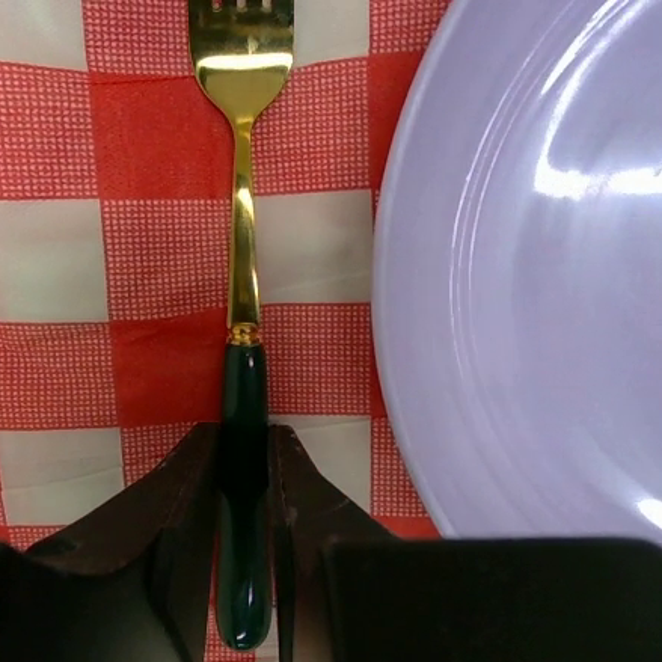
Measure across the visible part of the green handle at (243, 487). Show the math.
Real size ≈ 7.8 cm
Opposite edges: (243, 346), (243, 650)
Size in the image = 650 - 346 = 304 px
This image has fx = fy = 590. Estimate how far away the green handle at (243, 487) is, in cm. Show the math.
Depth = focal length * real size / size in the image = 590 * 7.8 / 304 = 15.1 cm
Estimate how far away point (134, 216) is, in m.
0.134
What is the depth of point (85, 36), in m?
0.123
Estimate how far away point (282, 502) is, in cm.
9.2
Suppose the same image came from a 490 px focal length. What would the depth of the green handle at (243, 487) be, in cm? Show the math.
Depth = focal length * real size / size in the image = 490 * 7.8 / 304 = 12.6 cm
